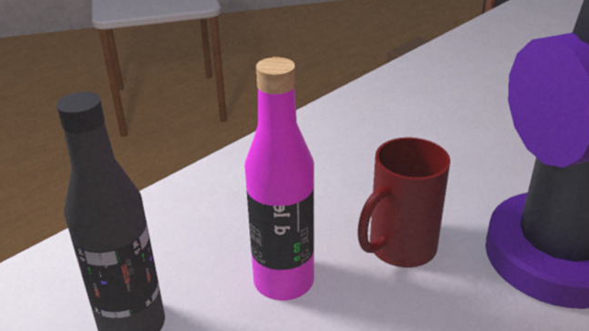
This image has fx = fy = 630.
Is the bottle seen at (280, 189) in excess of 100 centimetres from the lens? Yes or no?
Answer: no
i need the depth for the mug seen at (405, 202)
Answer: about 58.3 centimetres
please estimate depth for the surface at (326, 237)
Answer: about 66.9 centimetres
What's the camera's distance to the surface at (119, 229)?
Answer: about 48.5 centimetres
Depth comparison between the surface at (524, 64) and the surface at (376, 211): which is farther?
Answer: the surface at (376, 211)
